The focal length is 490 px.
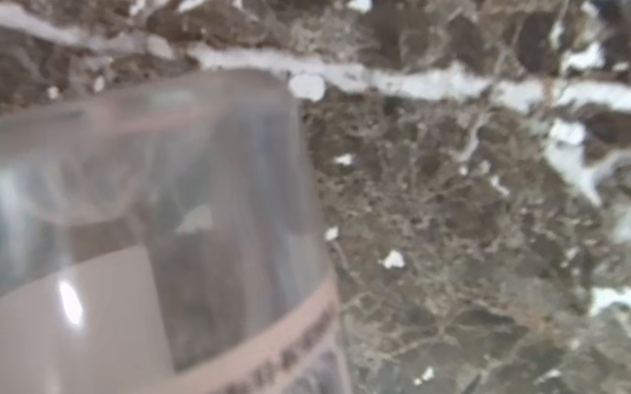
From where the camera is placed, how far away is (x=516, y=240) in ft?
0.42

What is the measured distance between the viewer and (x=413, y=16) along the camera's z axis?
0.12 m

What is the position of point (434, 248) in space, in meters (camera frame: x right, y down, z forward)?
(0.025, 0.011, 0.122)

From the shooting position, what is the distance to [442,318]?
0.409ft

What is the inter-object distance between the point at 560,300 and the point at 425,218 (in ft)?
0.13

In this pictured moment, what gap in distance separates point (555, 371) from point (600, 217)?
1.41 inches

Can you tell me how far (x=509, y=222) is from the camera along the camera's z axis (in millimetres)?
129

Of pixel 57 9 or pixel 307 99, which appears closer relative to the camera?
pixel 57 9

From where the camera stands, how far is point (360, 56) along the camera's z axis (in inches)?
4.41

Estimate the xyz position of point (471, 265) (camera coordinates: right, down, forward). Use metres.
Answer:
(0.034, 0.015, 0.126)

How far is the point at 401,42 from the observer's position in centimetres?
11.5

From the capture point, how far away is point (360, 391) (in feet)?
0.39

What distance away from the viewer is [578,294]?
0.14m

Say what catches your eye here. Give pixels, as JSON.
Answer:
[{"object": "white-labelled pill bottle", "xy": [116, 363]}]

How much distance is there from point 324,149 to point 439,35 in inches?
1.40
